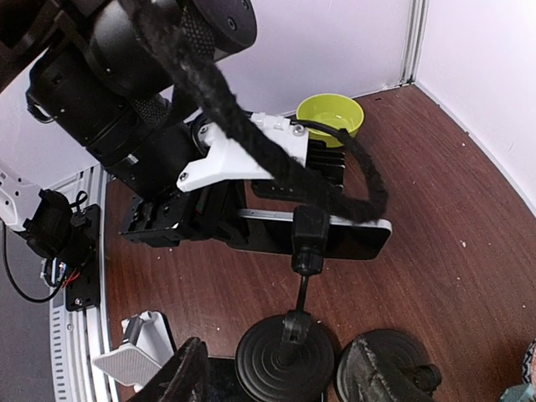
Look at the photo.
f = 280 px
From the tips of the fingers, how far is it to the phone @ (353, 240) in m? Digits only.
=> 0.144
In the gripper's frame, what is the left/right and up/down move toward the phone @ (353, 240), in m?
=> 0.063 to the right, 0.032 down
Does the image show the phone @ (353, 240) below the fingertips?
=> no
